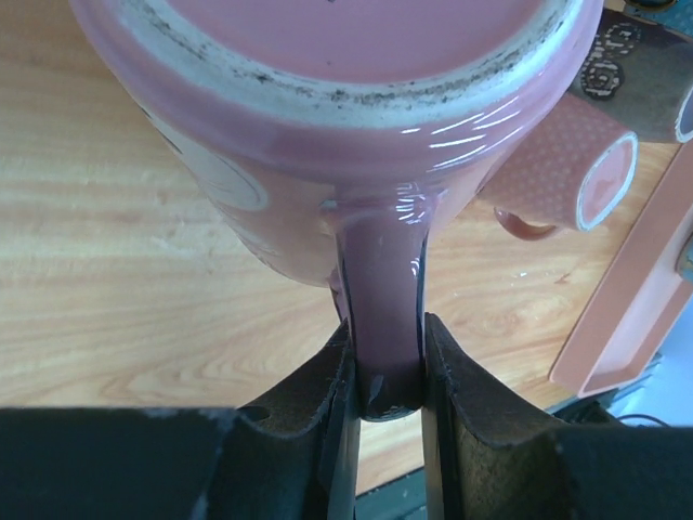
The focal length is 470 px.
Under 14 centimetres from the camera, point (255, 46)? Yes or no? yes
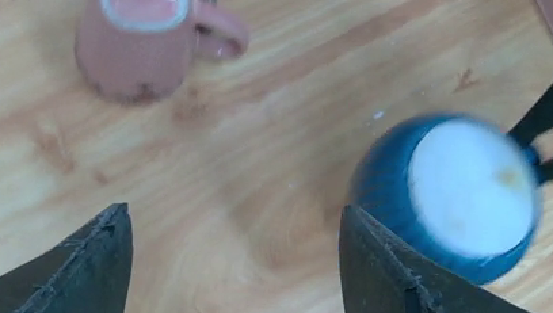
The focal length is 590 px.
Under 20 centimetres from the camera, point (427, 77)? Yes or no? no
